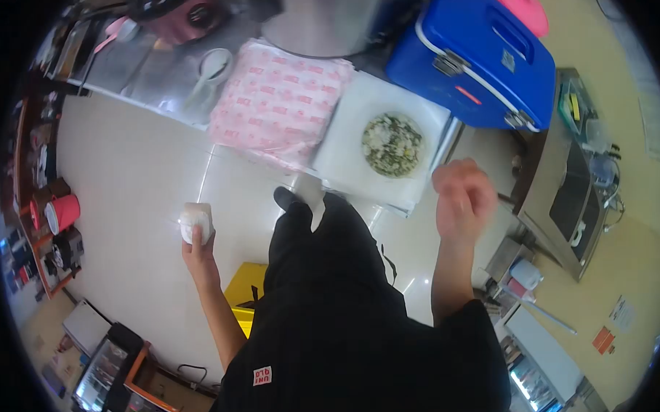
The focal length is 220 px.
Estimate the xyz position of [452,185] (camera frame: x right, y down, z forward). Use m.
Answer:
(0.122, -0.021, 0.198)

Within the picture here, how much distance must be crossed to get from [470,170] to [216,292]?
0.468m

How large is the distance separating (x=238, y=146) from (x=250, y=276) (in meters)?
1.049

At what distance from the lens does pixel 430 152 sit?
0.527 metres

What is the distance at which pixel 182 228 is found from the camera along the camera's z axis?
374 millimetres

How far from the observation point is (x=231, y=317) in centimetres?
39.2

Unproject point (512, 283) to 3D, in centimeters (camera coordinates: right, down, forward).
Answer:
(180.7, 76.3, 156.5)

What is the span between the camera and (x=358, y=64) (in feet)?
1.543

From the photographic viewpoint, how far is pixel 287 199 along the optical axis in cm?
144.7

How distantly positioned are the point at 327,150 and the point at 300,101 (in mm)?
135

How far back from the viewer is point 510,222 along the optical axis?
5.298 ft

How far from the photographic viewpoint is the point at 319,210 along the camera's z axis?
1403 mm

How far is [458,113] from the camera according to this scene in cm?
47.5

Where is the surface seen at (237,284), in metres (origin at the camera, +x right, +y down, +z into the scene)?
(-0.582, 0.486, 1.253)

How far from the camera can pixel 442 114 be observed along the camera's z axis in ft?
1.597
